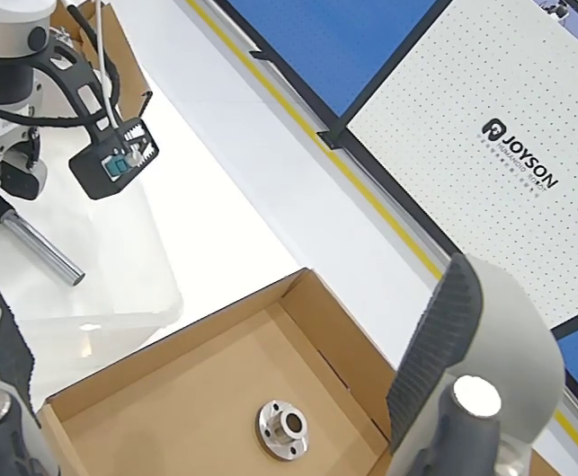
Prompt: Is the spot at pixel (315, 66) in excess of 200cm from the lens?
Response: No

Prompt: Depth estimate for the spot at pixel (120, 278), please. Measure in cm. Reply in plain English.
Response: The spot at pixel (120, 278) lies at roughly 38.2cm from the camera.

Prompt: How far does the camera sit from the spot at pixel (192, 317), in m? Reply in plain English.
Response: From where the picture was taken, the spot at pixel (192, 317) is about 0.422m away.

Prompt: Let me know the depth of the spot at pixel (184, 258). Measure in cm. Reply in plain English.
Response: From the lens, the spot at pixel (184, 258) is about 45.0cm away.

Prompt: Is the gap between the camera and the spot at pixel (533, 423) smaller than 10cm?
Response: Yes

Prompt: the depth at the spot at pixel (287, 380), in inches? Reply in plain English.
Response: Relative to the camera, the spot at pixel (287, 380) sits at a depth of 16.9in.

